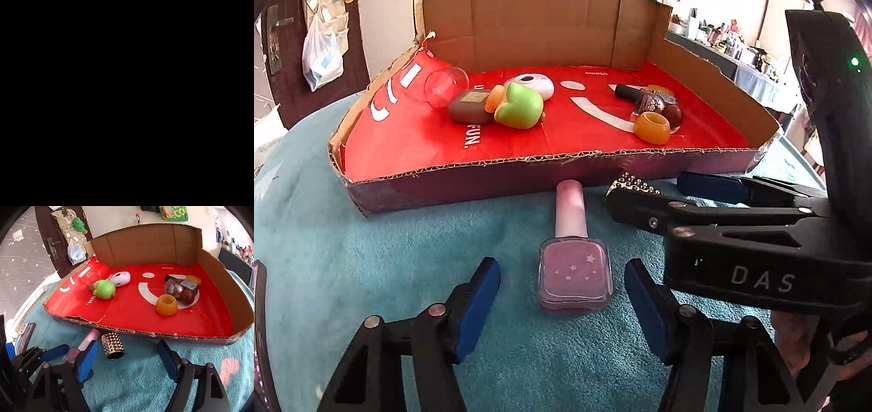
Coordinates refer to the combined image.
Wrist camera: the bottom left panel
Of the studded metal cylinder @ (113, 346) and the green toy @ (104, 290), the camera is closer to the studded metal cylinder.
The straight-line distance between the green toy @ (104, 290) and the cardboard box @ (143, 333) is 127 millimetres.
The studded metal cylinder @ (113, 346) is approximately 24 millimetres in width.
